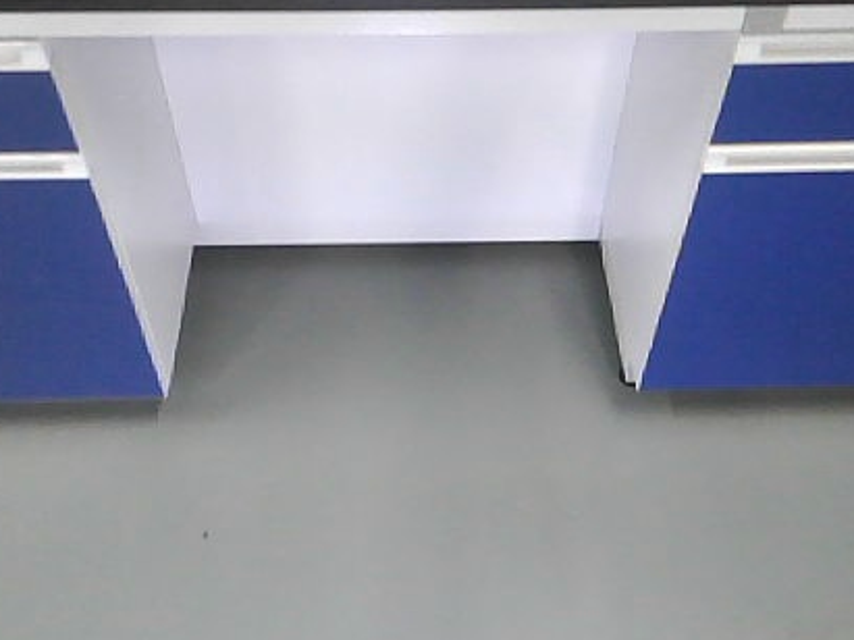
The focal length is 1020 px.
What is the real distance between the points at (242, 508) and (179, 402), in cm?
20.6
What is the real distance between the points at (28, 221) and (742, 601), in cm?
101.8
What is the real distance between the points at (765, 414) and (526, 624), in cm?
49.1
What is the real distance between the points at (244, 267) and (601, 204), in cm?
60.0
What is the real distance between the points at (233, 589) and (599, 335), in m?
0.68
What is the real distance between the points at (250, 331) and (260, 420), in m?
0.18
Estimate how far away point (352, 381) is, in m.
1.57
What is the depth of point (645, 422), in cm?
151.6
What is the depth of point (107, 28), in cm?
96.6
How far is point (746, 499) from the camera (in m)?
1.44
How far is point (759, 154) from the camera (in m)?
1.09
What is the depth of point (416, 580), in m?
1.37
